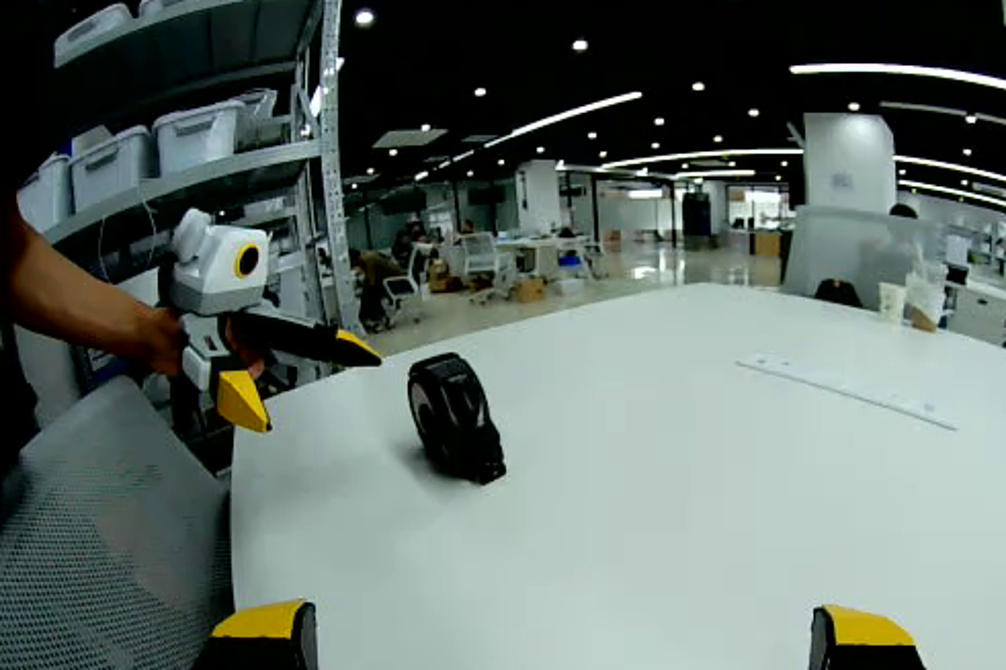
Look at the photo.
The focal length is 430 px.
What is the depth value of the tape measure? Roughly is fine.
315 mm
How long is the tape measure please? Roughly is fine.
101 mm
